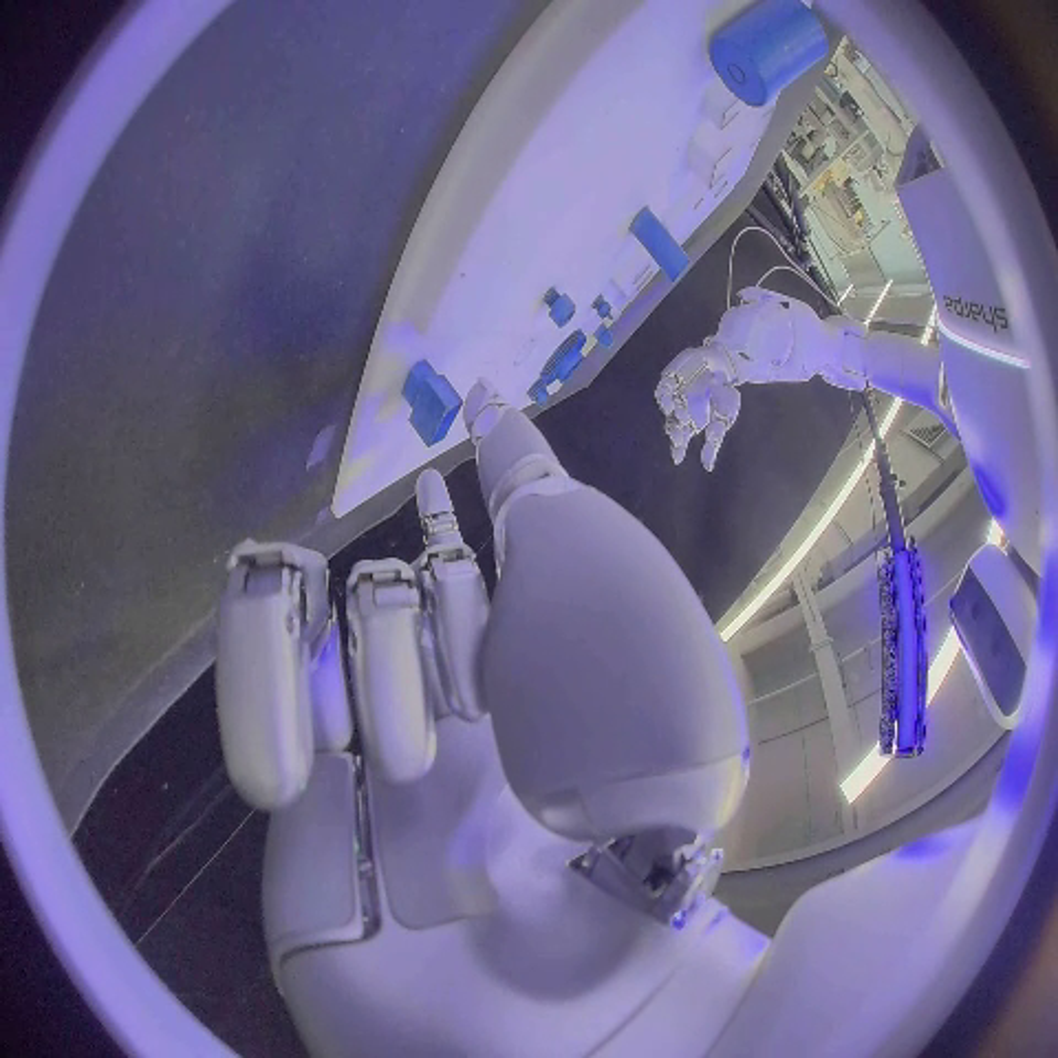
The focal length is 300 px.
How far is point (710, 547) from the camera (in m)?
1.110
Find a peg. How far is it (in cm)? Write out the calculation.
Pixel: (430, 402)
Opposite edges: (411, 415), (451, 385)
Size in the image = sqrt((451 - 411)^2 + (415 - 385)^2) = 50 px
Actual size: about 2.0 cm
Depth = focal length * actual size / size in the image = 300 * 2.0 / 50 = 12.0 cm
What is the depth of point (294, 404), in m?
0.080
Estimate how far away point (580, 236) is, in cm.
11.0
